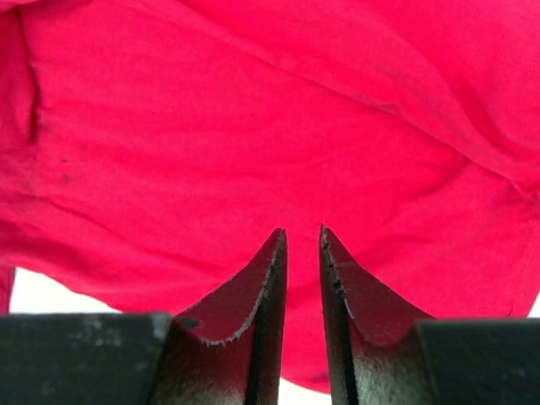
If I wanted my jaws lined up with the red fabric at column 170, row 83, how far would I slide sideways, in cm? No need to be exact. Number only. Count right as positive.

-10

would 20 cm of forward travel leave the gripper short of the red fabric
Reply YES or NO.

NO.

